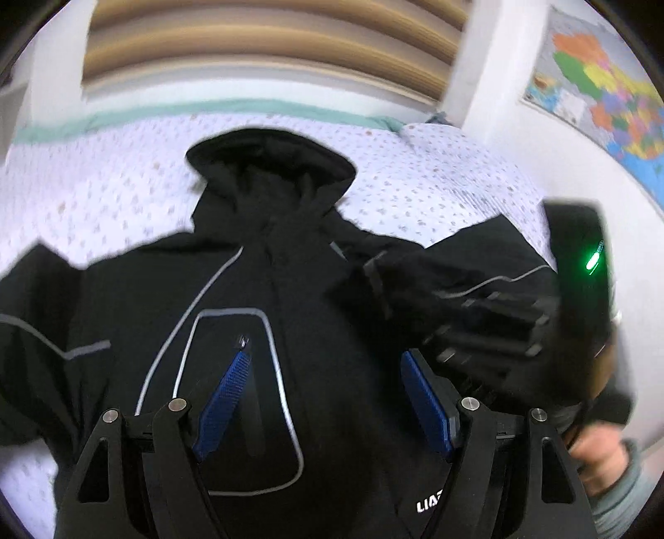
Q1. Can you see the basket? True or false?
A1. False.

Q2. Tell me how far into the scene the point at 294,297 sits, measured from the camera. (in cm)
A2. 26.9

Q3. What's the depth of the black jacket at 332,332 in this frame (cm)?
A3. 24.9

